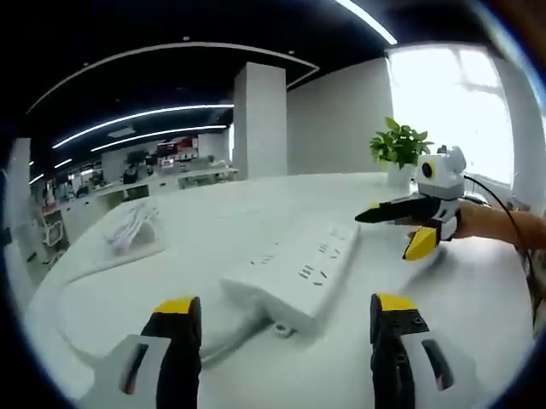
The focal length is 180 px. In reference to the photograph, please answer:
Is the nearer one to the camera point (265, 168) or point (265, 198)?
point (265, 198)

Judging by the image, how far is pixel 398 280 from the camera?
0.540 feet

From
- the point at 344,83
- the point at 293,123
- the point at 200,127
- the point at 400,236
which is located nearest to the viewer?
the point at 400,236

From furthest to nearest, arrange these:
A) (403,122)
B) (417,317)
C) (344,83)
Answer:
(344,83)
(403,122)
(417,317)

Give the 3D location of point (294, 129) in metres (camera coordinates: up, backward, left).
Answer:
(1.804, -3.485, -0.278)

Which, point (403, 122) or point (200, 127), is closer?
point (403, 122)

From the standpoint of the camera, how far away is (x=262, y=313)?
0.427 feet

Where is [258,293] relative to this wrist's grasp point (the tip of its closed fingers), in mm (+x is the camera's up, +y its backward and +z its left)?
(-10, -5, 15)

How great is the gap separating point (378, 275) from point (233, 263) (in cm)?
17.7

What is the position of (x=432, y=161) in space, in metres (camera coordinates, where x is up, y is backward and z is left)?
(0.079, -0.189, -0.222)

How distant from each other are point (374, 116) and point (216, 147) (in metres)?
4.135

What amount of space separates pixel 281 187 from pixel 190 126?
4.912 metres

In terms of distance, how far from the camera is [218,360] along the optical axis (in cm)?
9.2

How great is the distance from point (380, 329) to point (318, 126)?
3.387 meters

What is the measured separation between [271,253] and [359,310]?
0.104m

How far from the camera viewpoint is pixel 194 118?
13.674ft

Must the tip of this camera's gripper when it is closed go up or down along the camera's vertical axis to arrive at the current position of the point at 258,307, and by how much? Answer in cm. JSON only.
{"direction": "down", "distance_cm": 2.3}

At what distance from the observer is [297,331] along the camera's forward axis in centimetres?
12.0

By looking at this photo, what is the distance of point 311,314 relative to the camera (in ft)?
0.359

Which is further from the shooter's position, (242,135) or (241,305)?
(242,135)

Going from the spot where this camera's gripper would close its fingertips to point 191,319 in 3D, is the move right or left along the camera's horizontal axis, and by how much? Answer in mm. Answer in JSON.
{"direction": "left", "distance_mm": 43}

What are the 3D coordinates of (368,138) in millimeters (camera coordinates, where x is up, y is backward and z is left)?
(1108, -2229, -1249)

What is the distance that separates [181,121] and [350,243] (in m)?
5.487

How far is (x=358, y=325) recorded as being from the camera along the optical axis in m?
0.119

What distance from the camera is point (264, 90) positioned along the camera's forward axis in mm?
2397

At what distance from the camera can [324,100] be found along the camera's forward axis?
8.791ft

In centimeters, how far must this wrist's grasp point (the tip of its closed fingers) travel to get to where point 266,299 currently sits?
1.6
